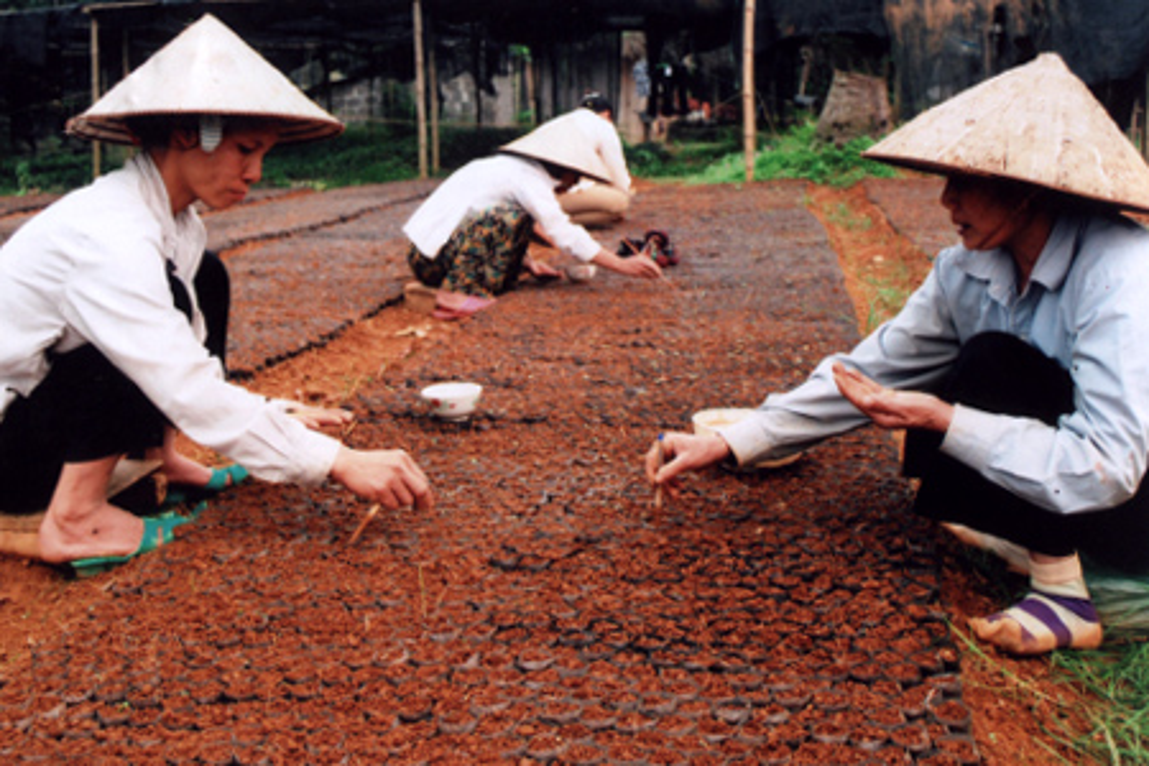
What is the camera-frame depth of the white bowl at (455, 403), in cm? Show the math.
Opposite edges: (419, 393), (481, 396)
True size parallel to the image plane ≈ 20.9 cm
Size in pixels = √((481 − 419)² + (396 − 393)²) = 62 px
Focal length ≈ 920 px
Distance from the camera = focal length × true size ÷ size in pixels = 920 × 20.9 ÷ 62 = 310.1 cm
